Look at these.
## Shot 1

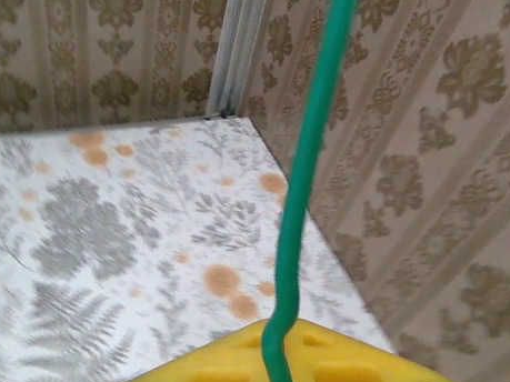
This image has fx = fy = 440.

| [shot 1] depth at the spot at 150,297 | 47 centimeters. |
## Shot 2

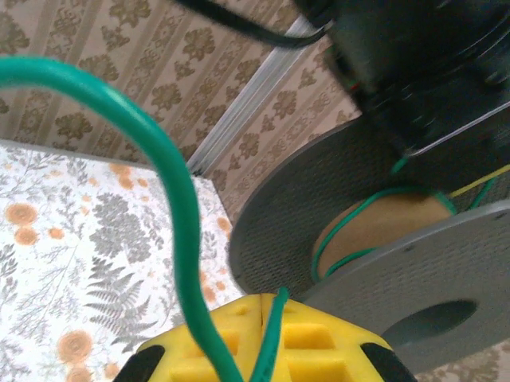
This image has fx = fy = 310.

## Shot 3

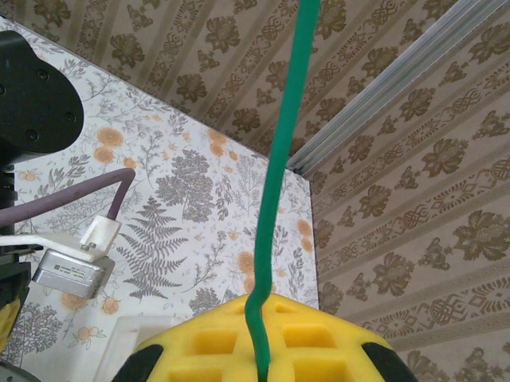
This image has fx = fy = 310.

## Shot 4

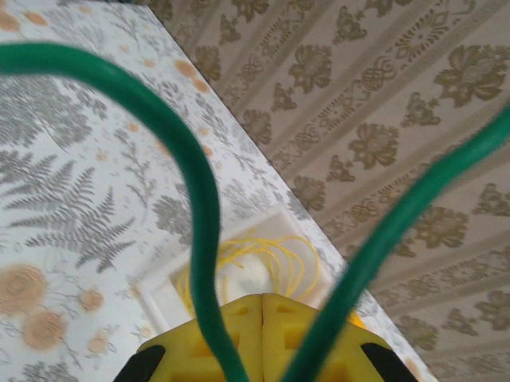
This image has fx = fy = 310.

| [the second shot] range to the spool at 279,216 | 17 centimeters. |
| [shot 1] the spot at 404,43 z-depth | 41 centimeters. |
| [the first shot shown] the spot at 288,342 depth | 8 centimeters. |
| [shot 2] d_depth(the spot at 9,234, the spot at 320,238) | 24 centimeters. |
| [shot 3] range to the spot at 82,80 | 53 centimeters. |
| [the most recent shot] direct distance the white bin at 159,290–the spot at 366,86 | 35 centimeters. |
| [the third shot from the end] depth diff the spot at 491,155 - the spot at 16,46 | -35 centimeters. |
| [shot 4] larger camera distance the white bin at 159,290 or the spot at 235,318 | The white bin at 159,290. |
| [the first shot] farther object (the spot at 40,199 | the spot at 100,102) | The spot at 100,102. |
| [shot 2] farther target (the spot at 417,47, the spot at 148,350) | The spot at 417,47. |
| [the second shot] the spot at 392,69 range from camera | 10 centimeters. |
